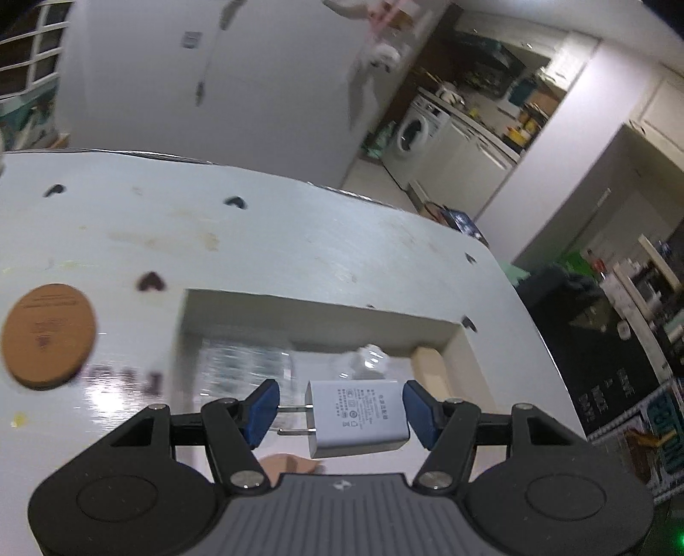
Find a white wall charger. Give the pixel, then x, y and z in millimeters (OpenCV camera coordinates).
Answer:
(359,417), at (8, 45, 133)

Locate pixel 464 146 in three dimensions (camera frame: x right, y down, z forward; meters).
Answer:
(0.892, -1.204, 1.969)

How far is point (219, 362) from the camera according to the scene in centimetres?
22.5

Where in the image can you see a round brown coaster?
(49, 336)

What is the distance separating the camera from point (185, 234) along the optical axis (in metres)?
0.31

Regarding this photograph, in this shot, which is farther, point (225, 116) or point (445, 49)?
point (445, 49)

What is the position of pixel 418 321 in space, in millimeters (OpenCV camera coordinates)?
(75, 9, 303)

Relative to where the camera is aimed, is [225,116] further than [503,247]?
No

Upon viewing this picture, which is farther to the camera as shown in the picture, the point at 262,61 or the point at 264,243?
the point at 262,61

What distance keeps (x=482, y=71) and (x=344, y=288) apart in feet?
10.74

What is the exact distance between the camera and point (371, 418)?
0.13 meters

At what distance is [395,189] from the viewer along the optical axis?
2.62 metres

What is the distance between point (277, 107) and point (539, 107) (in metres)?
1.66

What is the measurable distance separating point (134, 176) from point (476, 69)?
11.127ft

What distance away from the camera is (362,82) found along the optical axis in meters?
0.83

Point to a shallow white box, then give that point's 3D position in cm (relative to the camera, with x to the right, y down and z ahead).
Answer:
(320, 308), at (-1.6, -0.3, 26.1)

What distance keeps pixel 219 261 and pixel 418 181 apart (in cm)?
251.5

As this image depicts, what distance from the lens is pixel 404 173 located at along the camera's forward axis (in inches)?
103.02

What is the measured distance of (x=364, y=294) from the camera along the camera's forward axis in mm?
367

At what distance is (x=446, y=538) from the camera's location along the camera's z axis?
4.3 centimetres
